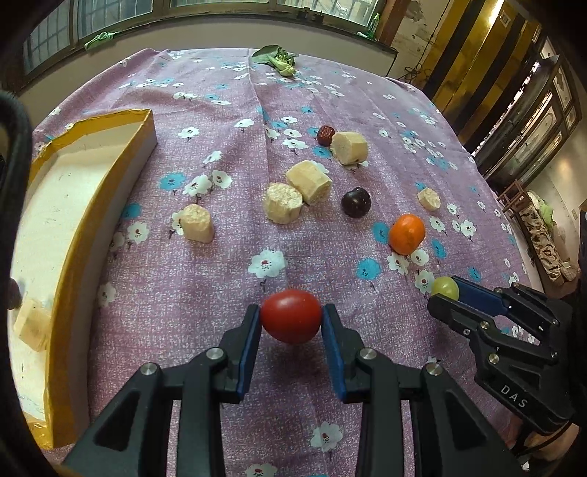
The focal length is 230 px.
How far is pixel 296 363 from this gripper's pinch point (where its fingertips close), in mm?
35

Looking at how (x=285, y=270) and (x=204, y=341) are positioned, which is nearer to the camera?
(x=204, y=341)

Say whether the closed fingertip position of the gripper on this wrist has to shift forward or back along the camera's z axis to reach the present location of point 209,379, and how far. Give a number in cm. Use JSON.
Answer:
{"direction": "back", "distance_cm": 6.7}

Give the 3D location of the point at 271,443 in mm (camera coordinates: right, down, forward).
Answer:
(-11, 116, 101)

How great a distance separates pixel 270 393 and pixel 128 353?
3.71 inches

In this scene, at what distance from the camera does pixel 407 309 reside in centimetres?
16.3

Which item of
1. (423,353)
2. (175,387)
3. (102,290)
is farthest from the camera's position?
(423,353)

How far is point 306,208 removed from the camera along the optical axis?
0.619 feet

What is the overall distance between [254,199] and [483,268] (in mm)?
286

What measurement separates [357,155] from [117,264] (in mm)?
242

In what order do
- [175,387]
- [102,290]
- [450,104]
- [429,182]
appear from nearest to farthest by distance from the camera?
[175,387]
[102,290]
[429,182]
[450,104]

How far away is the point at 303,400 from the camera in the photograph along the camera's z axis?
11.8 centimetres

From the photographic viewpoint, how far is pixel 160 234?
148 mm

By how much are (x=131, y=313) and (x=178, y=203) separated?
9.3 cm

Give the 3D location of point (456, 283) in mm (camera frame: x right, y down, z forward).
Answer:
(128, 23, 138)

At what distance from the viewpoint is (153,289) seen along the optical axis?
5.12 inches

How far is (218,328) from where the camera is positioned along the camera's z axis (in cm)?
12.9

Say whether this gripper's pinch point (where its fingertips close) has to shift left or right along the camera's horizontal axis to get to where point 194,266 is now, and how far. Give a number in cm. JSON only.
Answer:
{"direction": "left", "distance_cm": 6.5}

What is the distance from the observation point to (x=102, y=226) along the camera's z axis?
11.8 cm

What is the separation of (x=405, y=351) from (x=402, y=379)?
0.321ft

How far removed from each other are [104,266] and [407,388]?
196 millimetres

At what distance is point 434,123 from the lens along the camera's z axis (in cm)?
40.0

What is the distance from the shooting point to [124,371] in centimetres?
10.0

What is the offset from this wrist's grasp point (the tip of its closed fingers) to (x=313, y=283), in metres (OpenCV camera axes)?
(0.017, -0.013, 0.027)

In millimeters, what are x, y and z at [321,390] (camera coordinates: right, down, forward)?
(20, 88, 124)

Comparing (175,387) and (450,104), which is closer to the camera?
(175,387)
